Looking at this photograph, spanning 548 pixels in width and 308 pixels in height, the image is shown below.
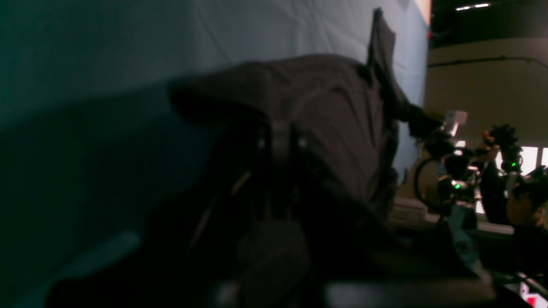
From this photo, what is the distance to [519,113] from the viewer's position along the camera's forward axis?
6.688 feet

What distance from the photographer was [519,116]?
6.685 ft

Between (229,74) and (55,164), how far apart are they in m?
0.131

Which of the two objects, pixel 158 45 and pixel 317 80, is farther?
pixel 317 80

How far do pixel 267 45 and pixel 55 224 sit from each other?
218mm

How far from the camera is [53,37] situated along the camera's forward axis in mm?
114

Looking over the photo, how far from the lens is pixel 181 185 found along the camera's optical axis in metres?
0.173

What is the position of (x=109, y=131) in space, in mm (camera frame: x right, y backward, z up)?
(-99, -136, 15)

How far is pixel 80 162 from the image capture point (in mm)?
126

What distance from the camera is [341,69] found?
14.29 inches

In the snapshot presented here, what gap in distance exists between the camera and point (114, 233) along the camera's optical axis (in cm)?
14.1

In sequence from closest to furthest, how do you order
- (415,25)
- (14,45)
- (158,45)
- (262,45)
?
(14,45) → (158,45) → (262,45) → (415,25)

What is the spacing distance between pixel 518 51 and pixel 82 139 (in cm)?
311.1

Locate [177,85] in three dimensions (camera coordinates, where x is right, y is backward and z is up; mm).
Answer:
(-73, -167, 51)

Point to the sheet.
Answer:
[129,46]

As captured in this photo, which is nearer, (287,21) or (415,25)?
(287,21)

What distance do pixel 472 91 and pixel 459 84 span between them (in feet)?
0.420

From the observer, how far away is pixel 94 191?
0.433 feet
